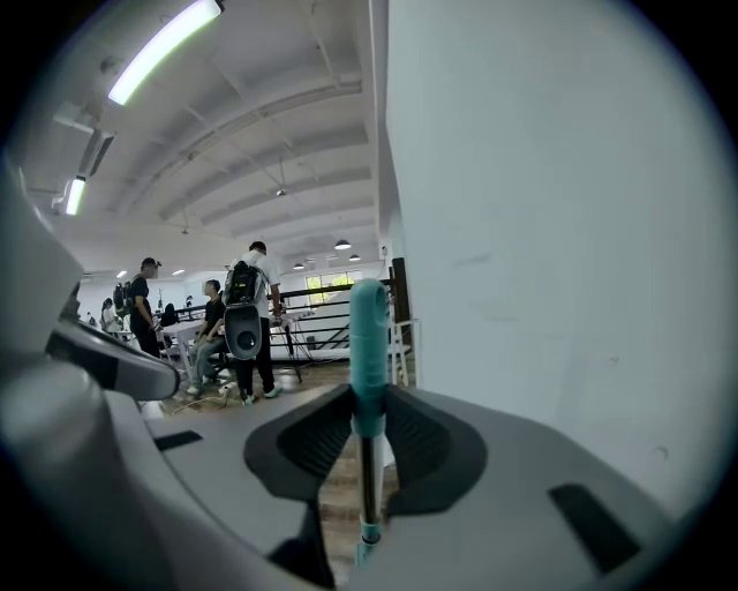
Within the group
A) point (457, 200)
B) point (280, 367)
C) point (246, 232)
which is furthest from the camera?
point (246, 232)

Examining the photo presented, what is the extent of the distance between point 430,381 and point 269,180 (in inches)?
175.55

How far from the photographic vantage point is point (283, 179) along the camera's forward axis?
10.345 ft

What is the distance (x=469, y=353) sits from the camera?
34.1 centimetres

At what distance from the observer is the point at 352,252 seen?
206.72 inches

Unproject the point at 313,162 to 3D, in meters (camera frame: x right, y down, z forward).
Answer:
(-1.153, -2.665, 2.842)

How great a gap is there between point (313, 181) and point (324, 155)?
38.77 inches

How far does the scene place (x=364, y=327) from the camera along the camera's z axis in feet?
0.324

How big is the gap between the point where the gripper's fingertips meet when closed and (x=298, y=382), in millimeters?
2040

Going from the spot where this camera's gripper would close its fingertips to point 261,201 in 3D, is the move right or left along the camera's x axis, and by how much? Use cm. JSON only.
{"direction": "left", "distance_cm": 277.3}

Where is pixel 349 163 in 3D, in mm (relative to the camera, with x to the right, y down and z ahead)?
(-448, -2787, 3095)

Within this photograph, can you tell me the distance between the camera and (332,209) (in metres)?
4.725

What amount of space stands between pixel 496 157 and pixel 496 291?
0.196 metres

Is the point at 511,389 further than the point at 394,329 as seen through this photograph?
No

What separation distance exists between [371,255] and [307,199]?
2530 mm

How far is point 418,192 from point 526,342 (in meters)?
0.606

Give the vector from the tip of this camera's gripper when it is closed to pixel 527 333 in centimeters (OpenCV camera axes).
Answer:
(20.2, -0.8, 6.6)

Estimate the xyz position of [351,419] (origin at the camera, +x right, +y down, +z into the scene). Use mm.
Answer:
(-13, 80, 100)

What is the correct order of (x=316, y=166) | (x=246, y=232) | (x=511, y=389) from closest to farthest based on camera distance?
(x=511, y=389), (x=316, y=166), (x=246, y=232)

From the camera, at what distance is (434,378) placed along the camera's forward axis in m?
0.637

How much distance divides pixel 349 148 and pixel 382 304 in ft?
12.176

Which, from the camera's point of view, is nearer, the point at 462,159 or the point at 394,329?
the point at 462,159

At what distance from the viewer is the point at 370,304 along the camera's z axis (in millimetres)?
99

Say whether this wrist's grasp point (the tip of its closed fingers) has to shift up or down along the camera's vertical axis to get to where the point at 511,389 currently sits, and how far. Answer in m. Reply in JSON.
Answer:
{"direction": "down", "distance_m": 0.083}

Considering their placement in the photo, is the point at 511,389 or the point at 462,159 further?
the point at 462,159

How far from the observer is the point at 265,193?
342.2cm

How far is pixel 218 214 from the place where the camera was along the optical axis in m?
3.539
